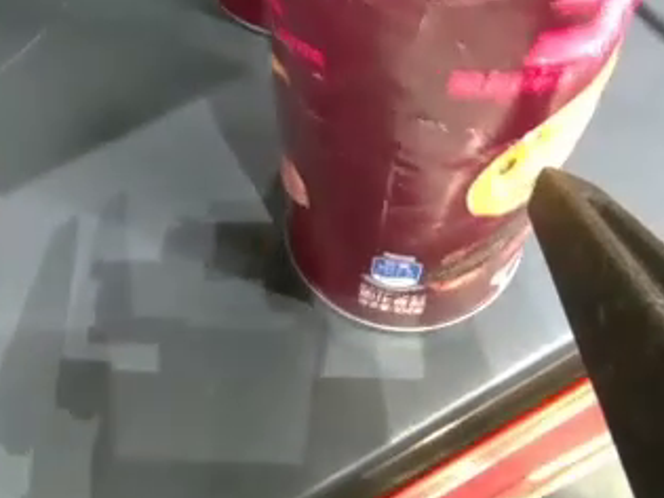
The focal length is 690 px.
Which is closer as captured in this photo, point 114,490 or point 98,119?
point 114,490

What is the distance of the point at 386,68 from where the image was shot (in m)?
0.12

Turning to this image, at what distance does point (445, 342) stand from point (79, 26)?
0.17m

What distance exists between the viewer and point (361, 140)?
137mm

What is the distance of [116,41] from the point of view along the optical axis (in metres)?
0.23

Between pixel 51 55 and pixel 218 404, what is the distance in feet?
0.45

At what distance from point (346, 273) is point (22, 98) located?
13.1cm

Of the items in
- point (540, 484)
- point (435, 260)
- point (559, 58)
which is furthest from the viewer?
point (540, 484)

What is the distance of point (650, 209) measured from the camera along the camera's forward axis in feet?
0.74

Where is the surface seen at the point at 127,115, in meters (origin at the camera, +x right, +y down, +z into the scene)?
(-0.068, -0.045, 0.223)

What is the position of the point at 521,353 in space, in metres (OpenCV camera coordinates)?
(0.050, 0.028, 0.201)

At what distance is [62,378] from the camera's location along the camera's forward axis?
0.19 metres

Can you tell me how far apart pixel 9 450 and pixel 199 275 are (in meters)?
0.07

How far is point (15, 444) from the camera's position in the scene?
0.590ft

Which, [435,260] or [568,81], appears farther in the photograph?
[435,260]

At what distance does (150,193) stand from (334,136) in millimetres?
93

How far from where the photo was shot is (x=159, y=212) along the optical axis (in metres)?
0.21

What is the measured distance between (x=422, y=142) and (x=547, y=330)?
9.3cm

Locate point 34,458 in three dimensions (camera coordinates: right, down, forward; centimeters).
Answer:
(-8.1, 5.8, 17.9)

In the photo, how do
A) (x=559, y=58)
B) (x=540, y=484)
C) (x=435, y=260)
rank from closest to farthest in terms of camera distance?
(x=559, y=58)
(x=435, y=260)
(x=540, y=484)

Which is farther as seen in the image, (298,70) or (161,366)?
(161,366)

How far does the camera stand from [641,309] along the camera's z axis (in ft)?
0.34

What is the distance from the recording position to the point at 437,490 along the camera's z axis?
0.19m
